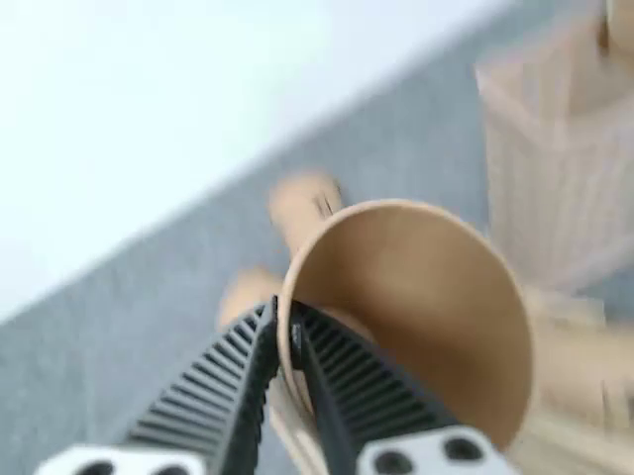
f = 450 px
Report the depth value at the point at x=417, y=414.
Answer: 8.5 cm
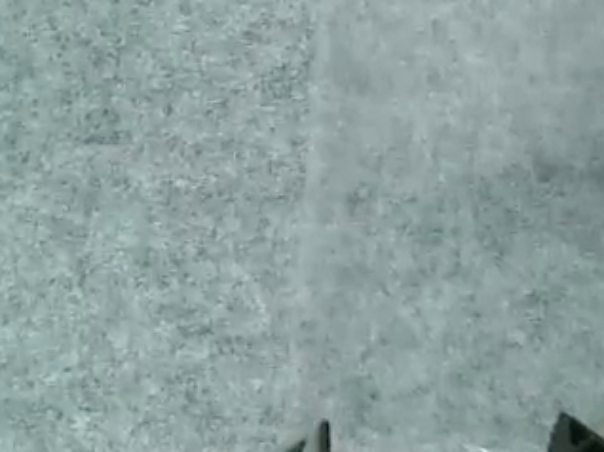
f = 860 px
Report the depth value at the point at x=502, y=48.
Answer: 26.0 cm
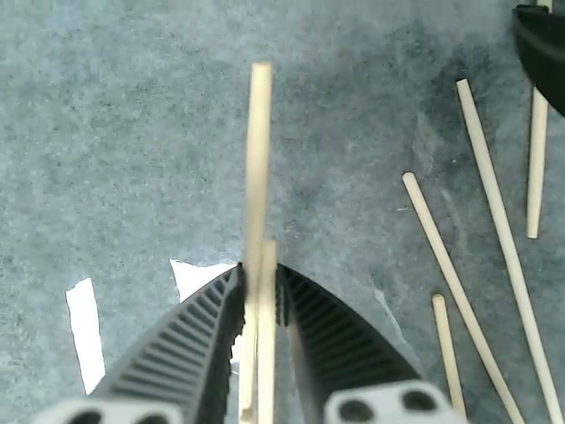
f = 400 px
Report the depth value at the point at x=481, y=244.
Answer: 20.2 cm
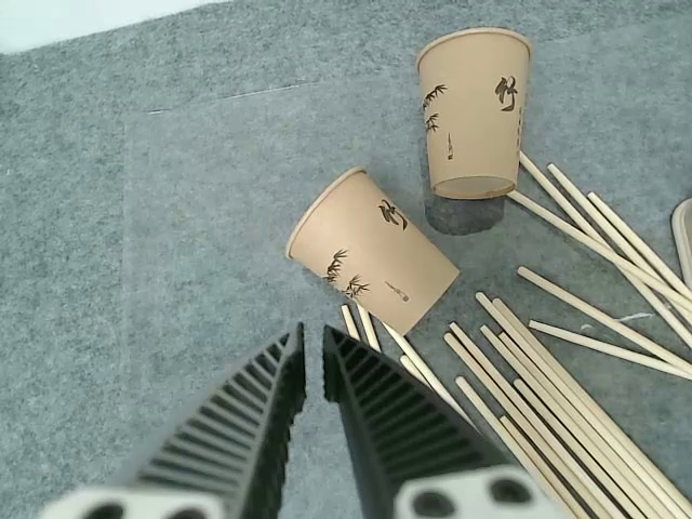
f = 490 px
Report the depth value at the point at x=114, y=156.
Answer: 38.6 cm
